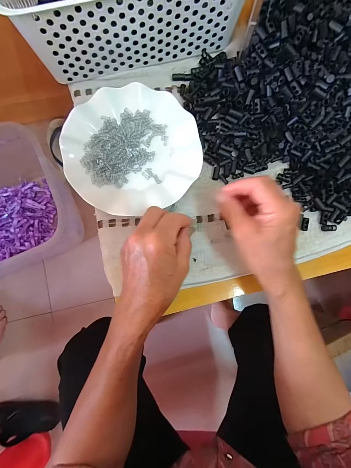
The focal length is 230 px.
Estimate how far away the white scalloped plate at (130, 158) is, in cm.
32.1
